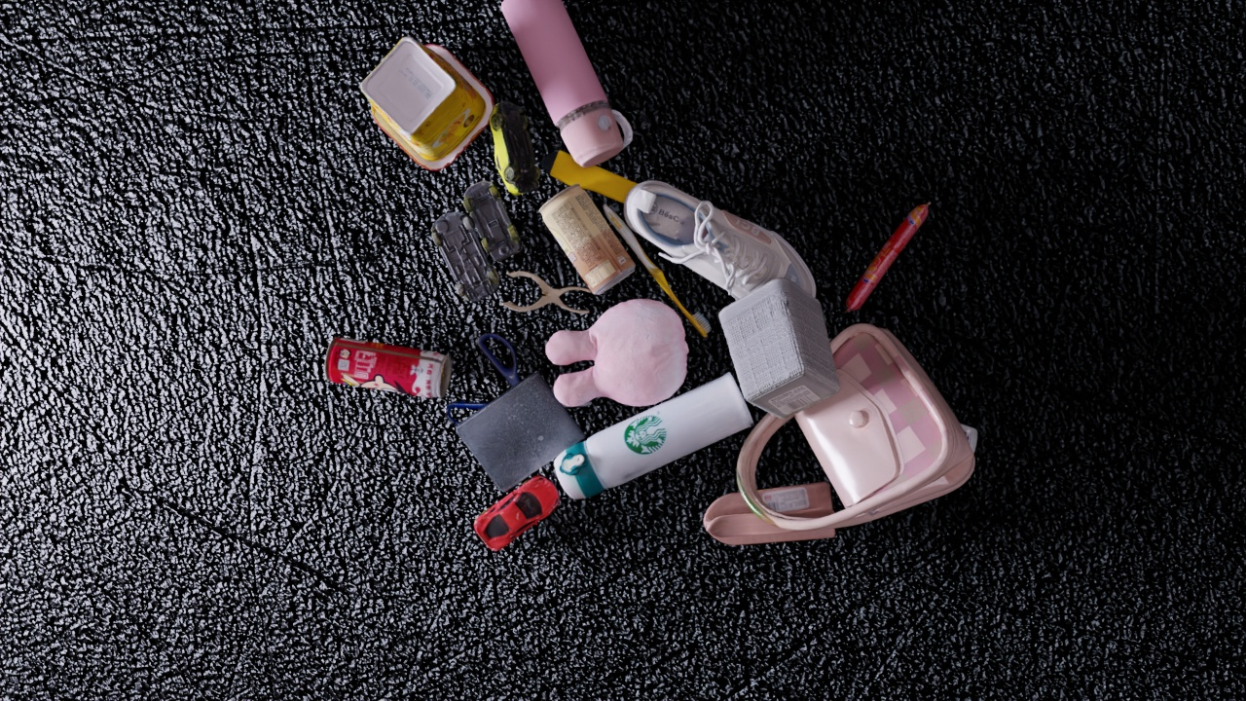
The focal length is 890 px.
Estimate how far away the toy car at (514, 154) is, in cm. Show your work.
Edge pixels: (500, 101), (524, 194)
Real size parallel to the image plane ≈ 10.7 cm
Size in the image = sqrt((524 - 500)^2 + (194 - 101)^2) = 96 px
Distance from the camera = focal length * real size / size in the image = 890 * 10.7 / 96 = 99.2 cm
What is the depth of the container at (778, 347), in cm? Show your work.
Edge pixels: (762, 285), (800, 410)
Real size parallel to the image plane ≈ 14.0 cm
Size in the image = sqrt((800 - 762)^2 + (410 - 285)^2) = 131 px
Distance from the camera = focal length * real size / size in the image = 890 * 14.0 / 131 = 95.1 cm
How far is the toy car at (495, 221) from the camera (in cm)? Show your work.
Edge pixels: (474, 184), (508, 257)
Real size parallel to the image plane ≈ 9.3 cm
Size in the image = sqrt((508 - 474)^2 + (257 - 184)^2) = 81 px
Distance from the camera = focal length * real size / size in the image = 890 * 9.3 / 81 = 102.2 cm
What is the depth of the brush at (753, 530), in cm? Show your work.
Edge pixels: (703, 523), (832, 509)
Real size parallel to the image plane ≈ 14.6 cm
Size in the image = sqrt((832 - 703)^2 + (523 - 509)^2) = 130 px
Distance from the camera = focal length * real size / size in the image = 890 * 14.6 / 130 = 100.0 cm
